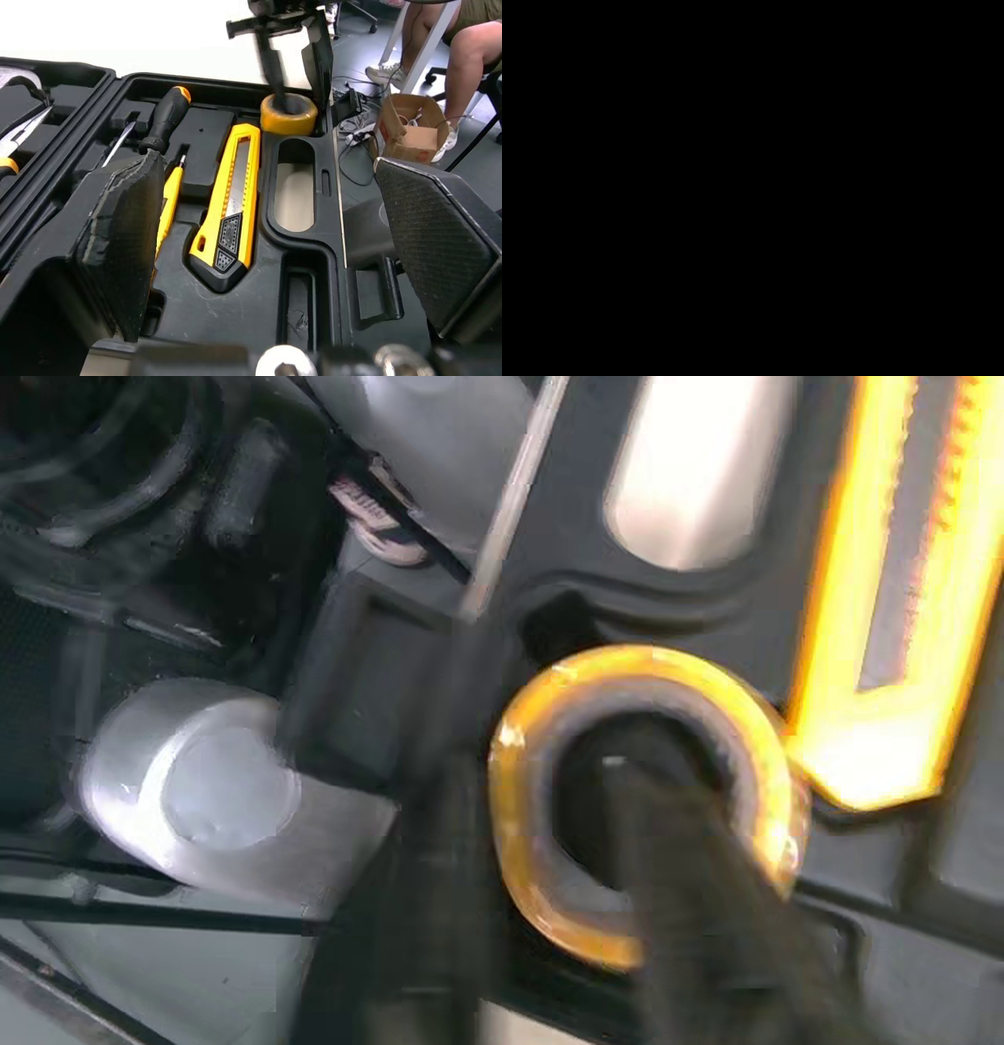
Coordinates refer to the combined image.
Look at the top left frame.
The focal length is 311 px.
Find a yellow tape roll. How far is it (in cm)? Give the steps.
Position in the image: (289, 122)
Edge pixels: (260, 114), (317, 114)
Span in the image = 317 - 260 = 57 px
Physical span ≈ 4.5 cm
Depth = focal length × physical span / span in the image = 311 × 4.5 / 57 = 24.6 cm
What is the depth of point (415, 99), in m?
1.240
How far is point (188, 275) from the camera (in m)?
0.161
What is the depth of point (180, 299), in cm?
15.2
